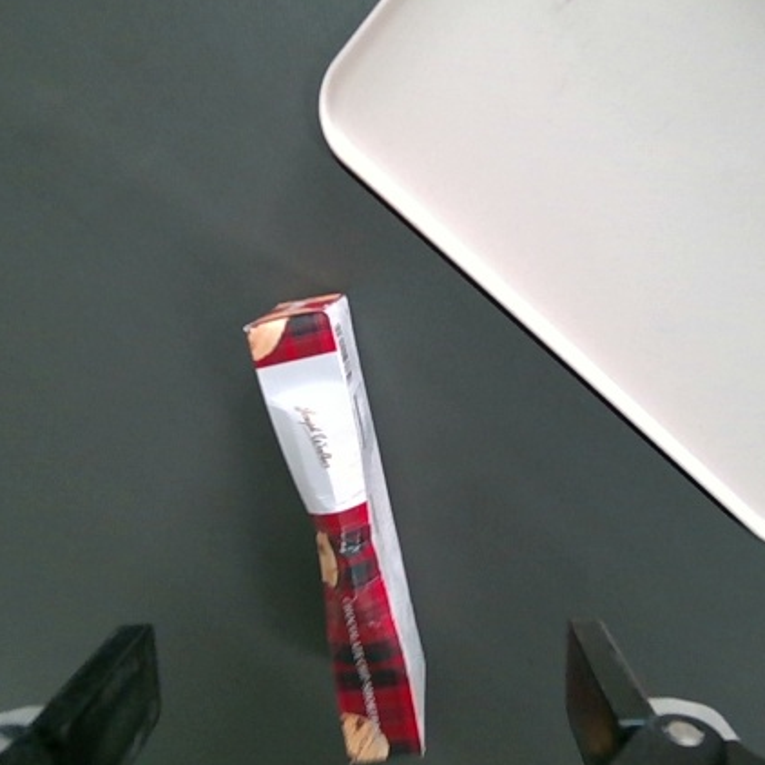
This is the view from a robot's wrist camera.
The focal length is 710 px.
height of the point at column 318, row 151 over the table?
0 mm.
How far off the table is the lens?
411 mm.
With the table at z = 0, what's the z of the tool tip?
263 mm.
